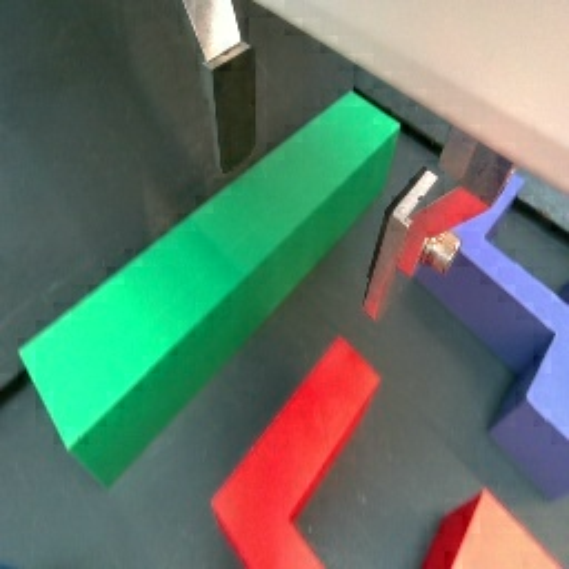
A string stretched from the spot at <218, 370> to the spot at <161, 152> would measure 9.0cm.
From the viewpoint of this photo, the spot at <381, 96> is 26.4cm away.
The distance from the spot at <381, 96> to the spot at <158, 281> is 20.7cm.
